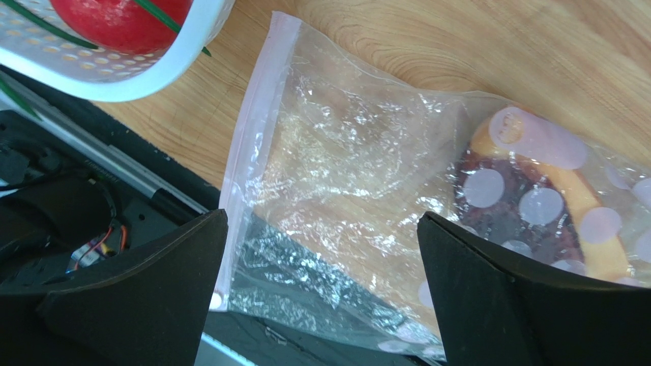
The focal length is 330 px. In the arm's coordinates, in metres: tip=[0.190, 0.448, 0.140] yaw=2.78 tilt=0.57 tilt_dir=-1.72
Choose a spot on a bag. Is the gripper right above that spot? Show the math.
Bag: at (364, 151)
Spot straight below the gripper: (342, 155)
Gap right in the image ≈ 0.018 m
Gap up in the image ≈ 0.004 m
Image right, in the arm's axes = (cos(yaw), sin(yaw)) = (cos(2.78), sin(2.78)) = (-0.935, 0.354)
Image up, in the arm's axes = (-sin(yaw), cos(yaw)) = (-0.354, -0.935)
Move = gap right · image right + gap up · image up = 0.018 · (-0.935, 0.354) + 0.004 · (-0.354, -0.935) = (-0.018, 0.003) m
Target = tip + move = (0.190, 0.448) + (-0.018, 0.003) = (0.172, 0.451) m
Distance to move = √((-0.018)² + 0.003²) = 0.018 m
Lined up (within 0.02 m)? 0.018 < 0.02, so yes
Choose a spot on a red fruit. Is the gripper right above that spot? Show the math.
Red fruit: at (114, 23)
Spot straight below the gripper: (342, 155)
Gap right in the image ≈ -0.126 m
Gap up in the image ≈ 0.091 m
Image right, in the arm's axes = (cos(yaw), sin(yaw)) = (cos(2.78), sin(2.78)) = (-0.935, 0.354)
Image up, in the arm's axes = (-sin(yaw), cos(yaw)) = (-0.354, -0.935)
Move = gap right · image right + gap up · image up = -0.126 · (-0.935, 0.354) + 0.091 · (-0.354, -0.935) = (0.086, -0.130) m
Target = tip + move = (0.190, 0.448) + (0.086, -0.130) = (0.276, 0.318) m
Distance to move = √(0.086² + (-0.130)²) = 0.156 m
Lined up (within 0.02 m)? 0.156 ≥ 0.02, so no
